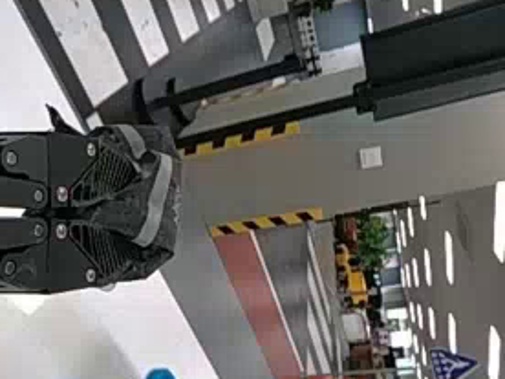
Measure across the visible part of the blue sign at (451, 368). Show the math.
Actual size ≈ 46.9 cm
Opposite edges: (432, 368), (474, 368)
Size in the image = 474 - 432 = 42 px
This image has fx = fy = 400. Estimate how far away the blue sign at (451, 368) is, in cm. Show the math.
Depth = focal length × actual size / size in the image = 400 × 46.9 / 42 = 446.7 cm
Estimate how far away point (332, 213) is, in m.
2.65
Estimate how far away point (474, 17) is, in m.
1.37
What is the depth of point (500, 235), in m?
4.99
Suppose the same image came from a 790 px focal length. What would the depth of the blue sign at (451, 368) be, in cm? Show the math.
Depth = focal length × actual size / size in the image = 790 × 46.9 / 42 = 882.2 cm
